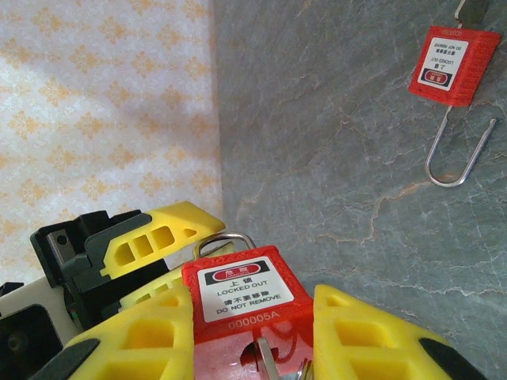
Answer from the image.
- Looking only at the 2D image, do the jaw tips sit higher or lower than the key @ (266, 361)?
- higher
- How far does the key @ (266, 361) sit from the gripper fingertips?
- 16 mm
